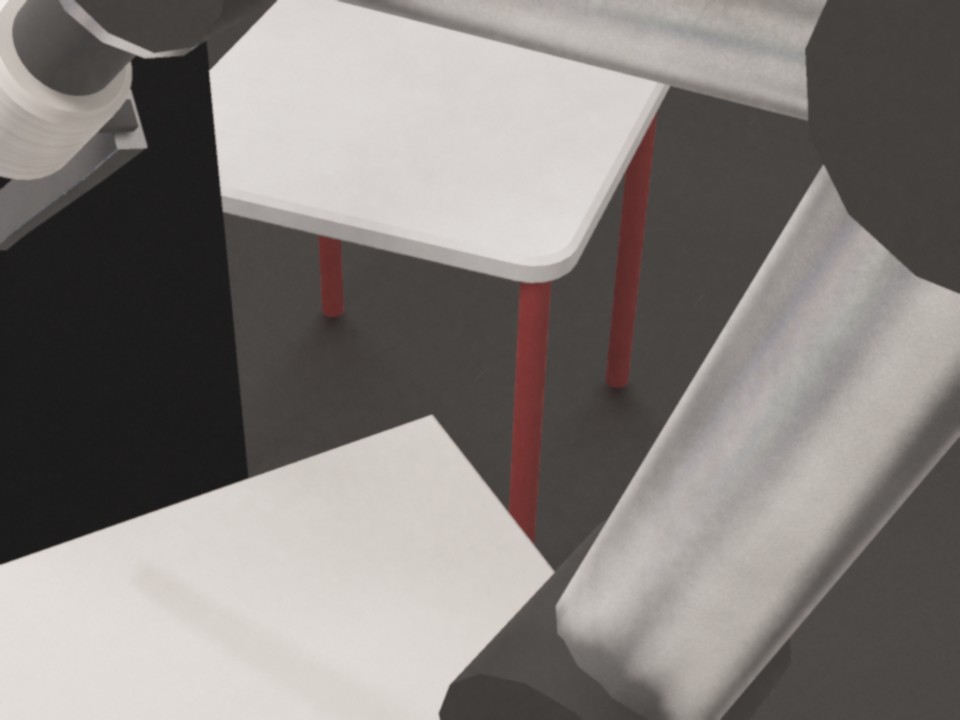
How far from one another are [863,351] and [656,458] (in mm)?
107

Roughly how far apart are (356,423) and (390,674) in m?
1.168

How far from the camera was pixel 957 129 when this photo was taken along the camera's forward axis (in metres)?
0.341

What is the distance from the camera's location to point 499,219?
1.462 m

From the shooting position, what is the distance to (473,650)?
2.565 ft

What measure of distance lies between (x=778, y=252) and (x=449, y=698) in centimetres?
23.1

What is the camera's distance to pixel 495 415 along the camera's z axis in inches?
76.66

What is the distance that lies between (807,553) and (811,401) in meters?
0.063

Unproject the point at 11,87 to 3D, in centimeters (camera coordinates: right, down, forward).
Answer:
(-17.3, -10.1, 60.2)

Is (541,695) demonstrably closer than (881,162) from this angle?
No

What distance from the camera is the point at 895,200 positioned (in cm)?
35.9

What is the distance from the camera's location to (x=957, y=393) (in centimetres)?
41.2

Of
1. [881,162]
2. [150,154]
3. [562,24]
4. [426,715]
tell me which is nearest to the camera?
[881,162]

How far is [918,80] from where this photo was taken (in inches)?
13.40

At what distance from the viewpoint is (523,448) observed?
1566 millimetres

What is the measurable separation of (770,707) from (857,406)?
126.6 centimetres

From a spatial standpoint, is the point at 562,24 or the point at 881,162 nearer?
the point at 881,162

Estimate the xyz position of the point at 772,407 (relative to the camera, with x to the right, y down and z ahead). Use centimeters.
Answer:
(7.8, 1.3, 43.6)

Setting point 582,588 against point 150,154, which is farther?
point 150,154

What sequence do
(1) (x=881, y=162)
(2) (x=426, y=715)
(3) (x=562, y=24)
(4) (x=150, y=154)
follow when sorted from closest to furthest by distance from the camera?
(1) (x=881, y=162), (3) (x=562, y=24), (2) (x=426, y=715), (4) (x=150, y=154)

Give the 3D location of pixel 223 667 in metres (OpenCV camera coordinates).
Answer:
(-0.121, 0.146, 0.770)

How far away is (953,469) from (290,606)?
1.269 meters

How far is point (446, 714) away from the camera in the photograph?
590 mm
